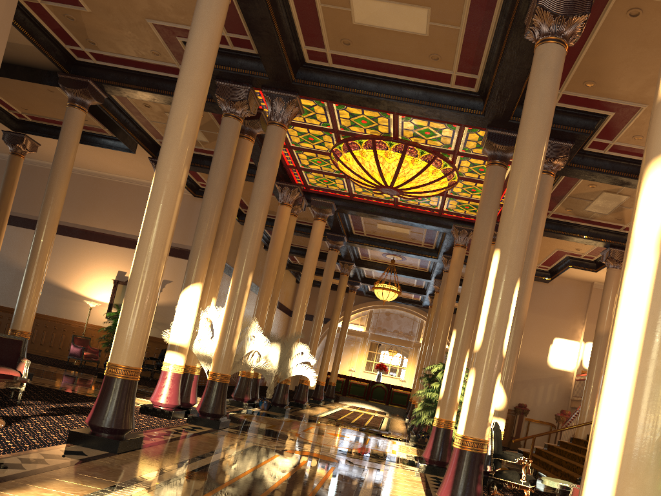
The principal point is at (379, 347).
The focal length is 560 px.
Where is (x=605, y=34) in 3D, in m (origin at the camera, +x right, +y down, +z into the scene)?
(2.90, -4.00, 7.17)

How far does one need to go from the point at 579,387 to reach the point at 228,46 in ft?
49.7

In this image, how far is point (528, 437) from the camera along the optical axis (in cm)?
1218

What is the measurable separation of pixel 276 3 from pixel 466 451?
257 inches

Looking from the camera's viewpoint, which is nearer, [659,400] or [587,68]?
[659,400]

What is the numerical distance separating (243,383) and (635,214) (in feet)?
42.7

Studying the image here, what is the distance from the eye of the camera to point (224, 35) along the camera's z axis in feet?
29.3

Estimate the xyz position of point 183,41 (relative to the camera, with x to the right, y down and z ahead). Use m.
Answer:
(-3.24, -5.08, 9.29)

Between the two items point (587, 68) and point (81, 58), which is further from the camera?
point (81, 58)

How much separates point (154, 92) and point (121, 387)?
24.0 ft

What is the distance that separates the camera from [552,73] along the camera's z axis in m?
6.17

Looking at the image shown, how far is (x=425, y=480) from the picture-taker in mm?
8474

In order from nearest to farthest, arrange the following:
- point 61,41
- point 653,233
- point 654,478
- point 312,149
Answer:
point 654,478, point 653,233, point 61,41, point 312,149

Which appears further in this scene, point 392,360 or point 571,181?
point 392,360

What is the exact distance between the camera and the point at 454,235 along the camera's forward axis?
15.3m

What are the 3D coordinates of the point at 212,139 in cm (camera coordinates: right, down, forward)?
(-397, -500, 1347)

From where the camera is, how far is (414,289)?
1064 inches

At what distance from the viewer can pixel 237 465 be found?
21.8 ft

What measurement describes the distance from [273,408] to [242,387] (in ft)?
3.73

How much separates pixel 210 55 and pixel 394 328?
25271mm

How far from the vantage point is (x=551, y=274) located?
19.1 m

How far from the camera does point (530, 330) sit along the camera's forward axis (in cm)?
2008

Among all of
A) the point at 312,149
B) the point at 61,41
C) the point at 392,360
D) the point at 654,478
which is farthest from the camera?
the point at 392,360
